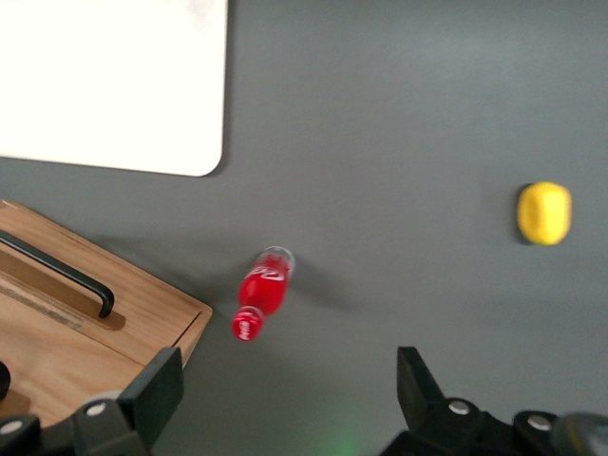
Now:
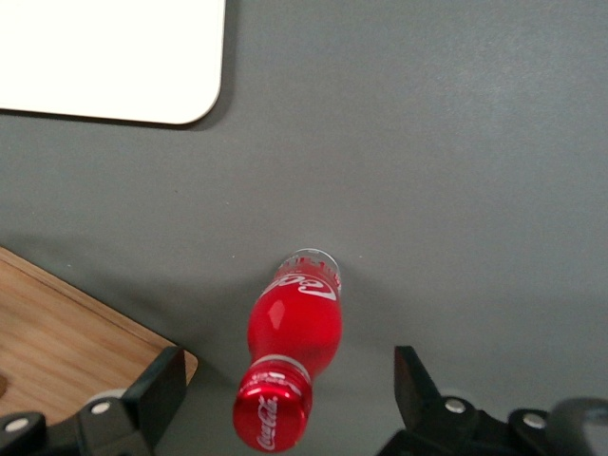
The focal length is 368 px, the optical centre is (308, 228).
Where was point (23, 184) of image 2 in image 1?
[104, 207]
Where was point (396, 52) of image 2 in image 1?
[325, 134]
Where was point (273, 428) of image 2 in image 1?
[247, 332]
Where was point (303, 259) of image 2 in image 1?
[269, 256]
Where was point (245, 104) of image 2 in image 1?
[236, 162]
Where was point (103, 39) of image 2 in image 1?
[150, 123]
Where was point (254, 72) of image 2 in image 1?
[241, 144]
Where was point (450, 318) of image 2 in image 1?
[358, 286]
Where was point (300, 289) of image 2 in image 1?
[263, 276]
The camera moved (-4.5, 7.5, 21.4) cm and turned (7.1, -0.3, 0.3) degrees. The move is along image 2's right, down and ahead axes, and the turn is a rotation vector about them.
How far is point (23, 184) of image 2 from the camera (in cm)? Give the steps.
Match in image 1: (104, 207)
Lens distortion: small
Corrected for the turn = (104, 207) rotated by (-7.1, 0.3, -0.3) degrees = (106, 254)
Shift in x = 106 − 23 = 83 px
Pixels from centre = 106 − 308 = -202 px
Depth = (focal length × move right − pixels from centre × move ahead) / shift = (368 × (-4.5) − (-202) × 21.4) / 83 = (-1656 − (-4322.8)) / 83 = 2666.8 / 83 = 32.1 cm
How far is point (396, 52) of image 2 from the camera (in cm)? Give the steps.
Match in image 1: (325, 134)
Lens distortion: small
Corrected for the turn = (325, 134) rotated by (-7.1, 0.3, -0.3) degrees = (326, 181)
Shift in y = 181 − 52 = 129 px
Pixels from centre = 181 − 228 = -47 px
Depth = (focal length × move down − pixels from centre × move ahead) / shift = (368 × 7.5 − (-47) × 21.4) / 129 = (2760 − (-1005.8)) / 129 = 3765.8 / 129 = 29.2 cm
